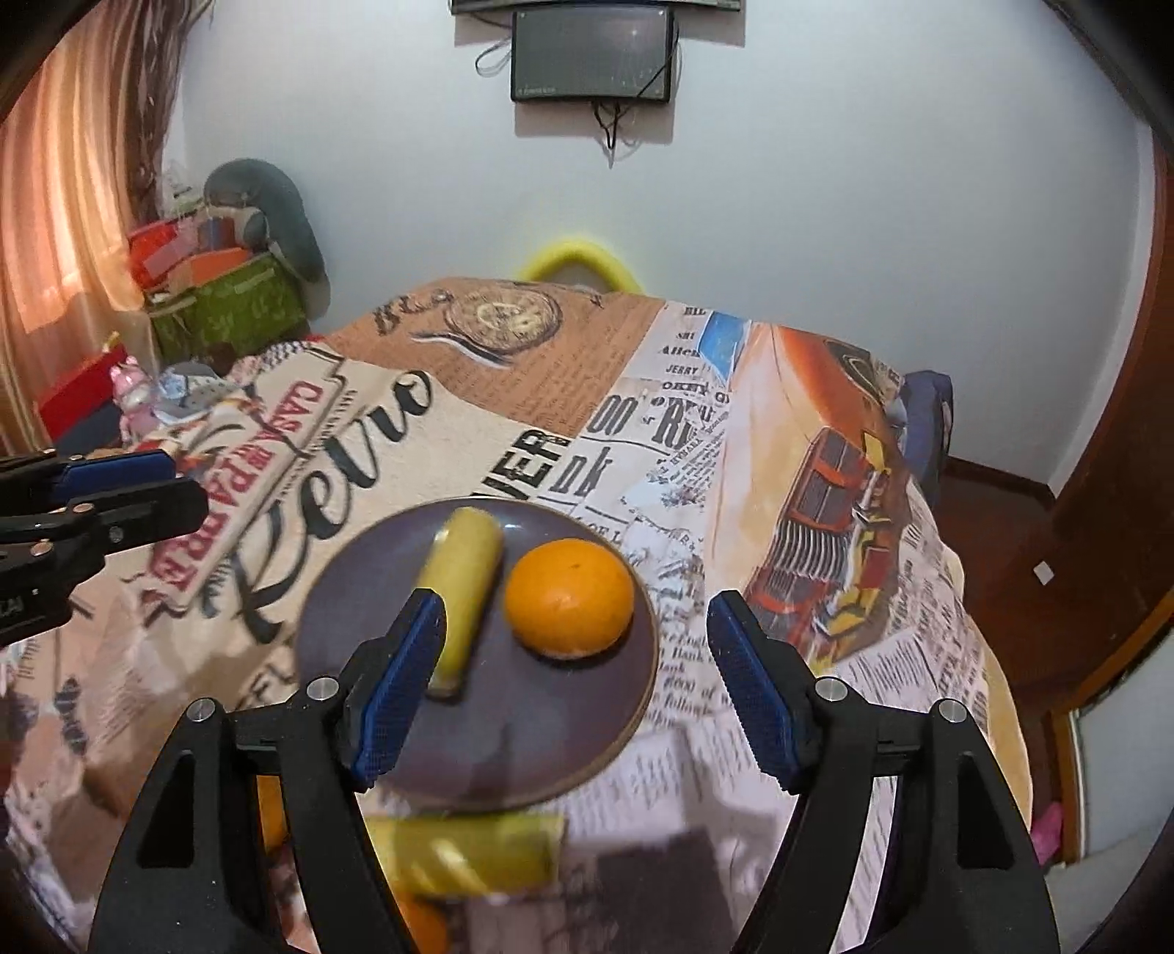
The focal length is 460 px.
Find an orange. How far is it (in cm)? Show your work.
Location: (569, 594)
Opposite edges: (504, 599), (634, 599)
Span in the image = 634 - 504 = 130 px
True span ≈ 6.3 cm
Distance = focal length * true span / span in the image = 460 * 6.3 / 130 = 22.3 cm
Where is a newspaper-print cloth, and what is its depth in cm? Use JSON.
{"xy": [731, 452], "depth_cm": 34.1}
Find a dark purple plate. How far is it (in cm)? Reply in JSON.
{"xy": [532, 726], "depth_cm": 19.3}
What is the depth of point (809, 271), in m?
1.009
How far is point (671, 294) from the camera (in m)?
1.155
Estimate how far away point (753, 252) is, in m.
1.023
